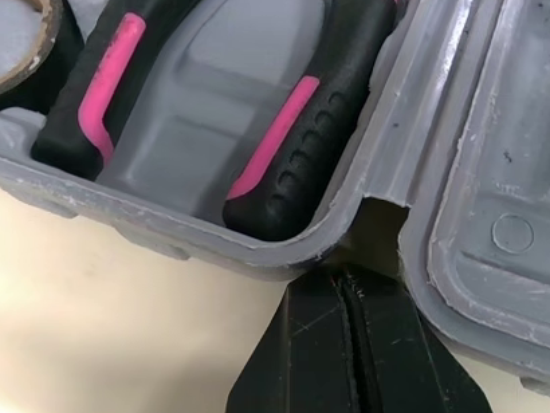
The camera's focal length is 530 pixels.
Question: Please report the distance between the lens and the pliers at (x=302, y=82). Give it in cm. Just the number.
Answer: 9.9

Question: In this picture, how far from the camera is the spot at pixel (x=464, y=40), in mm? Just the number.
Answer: 95

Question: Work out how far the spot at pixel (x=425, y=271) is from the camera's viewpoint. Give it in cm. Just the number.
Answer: 7.8

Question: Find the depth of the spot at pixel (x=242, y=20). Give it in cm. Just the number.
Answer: 11.6

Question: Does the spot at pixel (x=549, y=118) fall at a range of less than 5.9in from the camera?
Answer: Yes

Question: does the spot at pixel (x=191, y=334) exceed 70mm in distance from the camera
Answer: Yes

